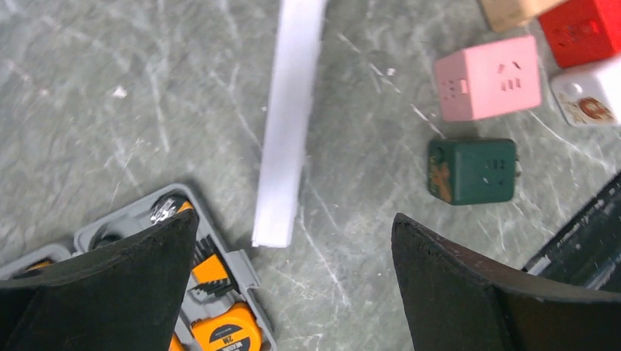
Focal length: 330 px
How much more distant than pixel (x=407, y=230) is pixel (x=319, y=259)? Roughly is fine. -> Estimated 216mm.
